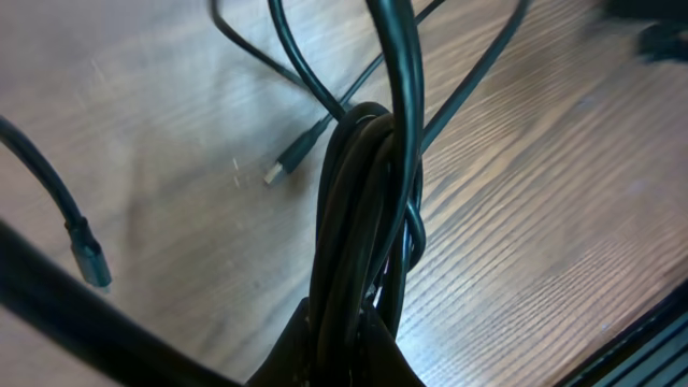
Which is nearer to the camera, would you say: the spot at pixel (450, 239) or the spot at pixel (372, 185)? the spot at pixel (372, 185)
Say which is more distant from the camera: the spot at pixel (473, 281) or the spot at pixel (221, 338). the spot at pixel (473, 281)
distance camera the spot at pixel (438, 223) roughly 246 millimetres
Depth to the spot at pixel (543, 274), please. roughly 272 millimetres
distance from camera to the spot at pixel (440, 231)? roughly 248 millimetres
Estimate the real-world distance between the spot at pixel (438, 223) and the spot at pixel (450, 239). roughly 16 millimetres
